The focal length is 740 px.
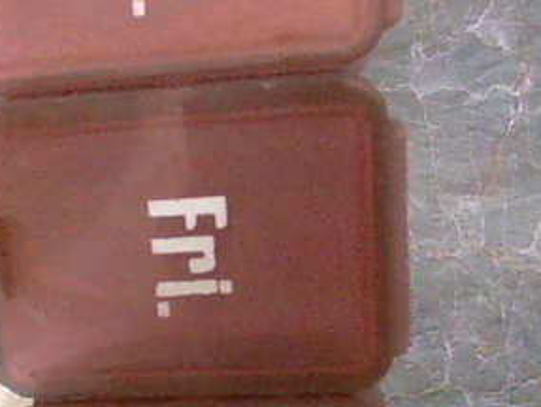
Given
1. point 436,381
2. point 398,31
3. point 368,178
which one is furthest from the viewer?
point 398,31

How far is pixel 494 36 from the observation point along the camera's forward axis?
0.231 meters

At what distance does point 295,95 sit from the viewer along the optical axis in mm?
65

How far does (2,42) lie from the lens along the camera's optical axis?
0.219 ft

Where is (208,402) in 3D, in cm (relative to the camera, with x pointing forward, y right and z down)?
(6.7, -0.6, 1.9)

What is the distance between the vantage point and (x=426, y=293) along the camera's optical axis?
220 mm

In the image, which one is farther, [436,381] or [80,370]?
[436,381]

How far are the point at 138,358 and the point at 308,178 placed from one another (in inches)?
0.89

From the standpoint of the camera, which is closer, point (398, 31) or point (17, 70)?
point (17, 70)

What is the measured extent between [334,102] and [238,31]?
0.033 feet

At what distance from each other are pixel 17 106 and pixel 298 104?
0.084 feet

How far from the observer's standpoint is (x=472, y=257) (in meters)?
0.217

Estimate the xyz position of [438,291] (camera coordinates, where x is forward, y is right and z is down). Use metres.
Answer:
(0.219, 0.049, 0.026)

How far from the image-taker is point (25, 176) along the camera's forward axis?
2.65 inches

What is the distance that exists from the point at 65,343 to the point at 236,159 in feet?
0.077

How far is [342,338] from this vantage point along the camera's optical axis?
0.213ft

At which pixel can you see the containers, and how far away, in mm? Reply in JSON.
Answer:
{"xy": [187, 255], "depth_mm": 66}

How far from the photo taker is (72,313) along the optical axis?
0.067 metres
